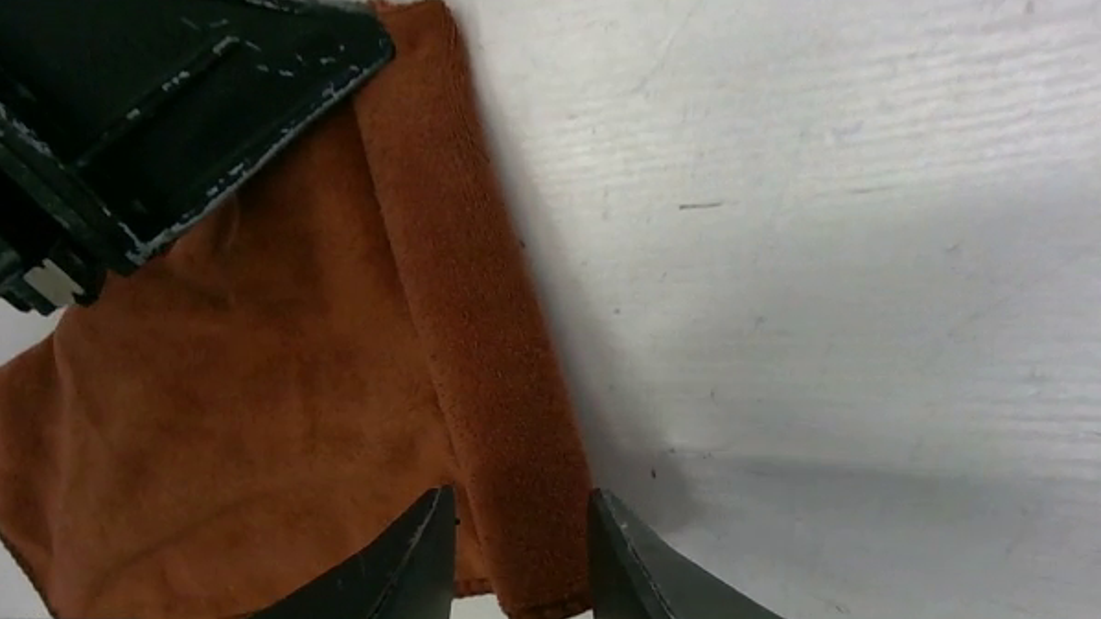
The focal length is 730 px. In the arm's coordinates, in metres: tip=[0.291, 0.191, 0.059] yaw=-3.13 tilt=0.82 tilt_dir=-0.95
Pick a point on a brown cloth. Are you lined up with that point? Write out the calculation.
Brown cloth: at (334, 352)
Where the gripper would land, going straight down: (594, 464)
Gap right in the picture ≈ -0.083 m
Gap up in the picture ≈ 0.021 m
Picture right, in the arm's axes = (cos(yaw), sin(yaw)) = (cos(-3.13), sin(-3.13)) = (-1.000, -0.012)
Picture up, in the arm's axes = (-sin(yaw), cos(yaw)) = (0.012, -1.000)
Move = gap right × picture right + gap up × picture up = -0.083 × (-1.000, -0.012) + 0.021 × (0.012, -1.000) = (0.083, -0.020) m
Target = tip + move = (0.291, 0.191) + (0.083, -0.020) = (0.374, 0.171) m
Distance to move = √(0.083² + (-0.020)²) = 0.085 m
Lined up (within 0.02 m)? 0.085 ≥ 0.02, so no
